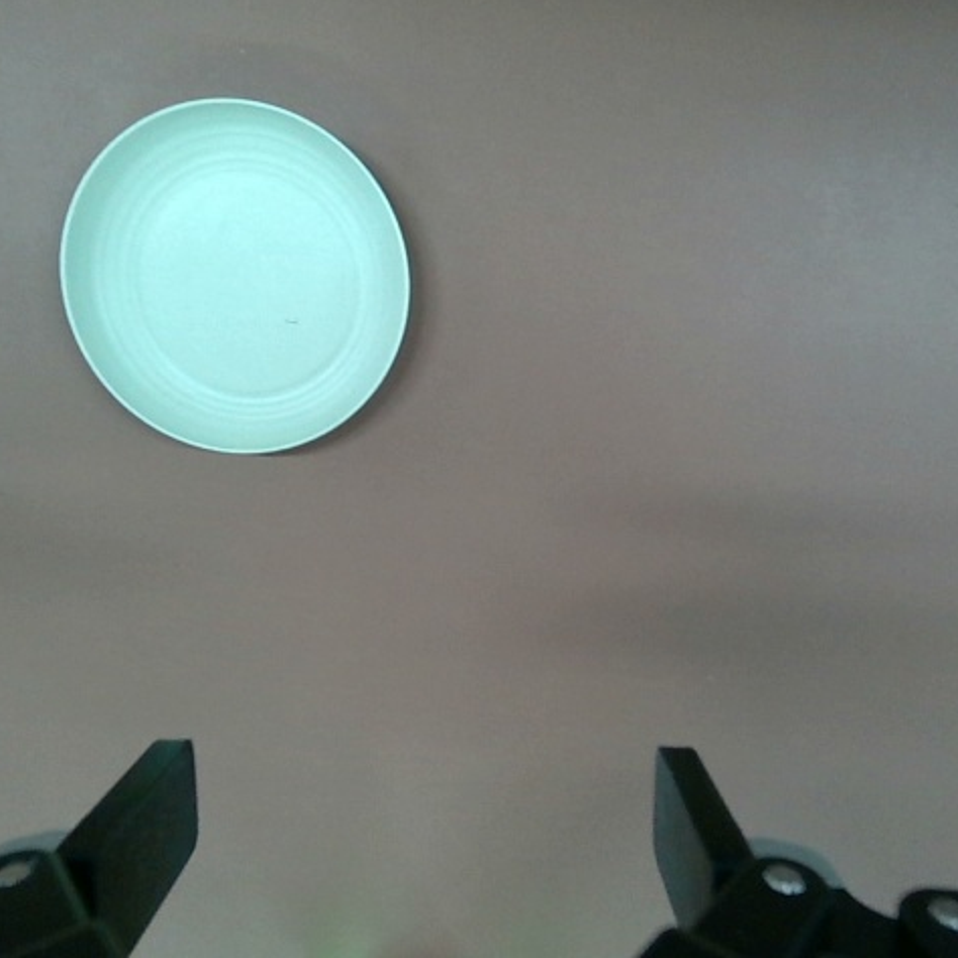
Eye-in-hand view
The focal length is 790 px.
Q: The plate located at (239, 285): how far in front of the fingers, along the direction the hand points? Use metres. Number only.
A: 0.39
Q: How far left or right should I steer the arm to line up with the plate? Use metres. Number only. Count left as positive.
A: +0.15
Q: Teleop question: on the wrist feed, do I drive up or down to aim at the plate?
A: up
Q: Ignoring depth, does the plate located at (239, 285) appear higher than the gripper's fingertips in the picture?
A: yes
